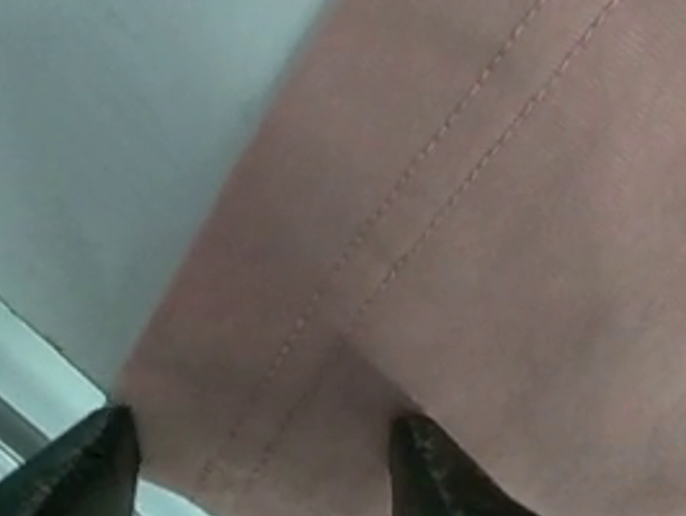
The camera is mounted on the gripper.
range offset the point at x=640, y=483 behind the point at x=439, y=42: 2.7 centimeters
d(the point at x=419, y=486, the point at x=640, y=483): 4.8 centimeters
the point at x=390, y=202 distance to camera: 13.0 centimeters
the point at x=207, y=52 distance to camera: 12.3 centimeters
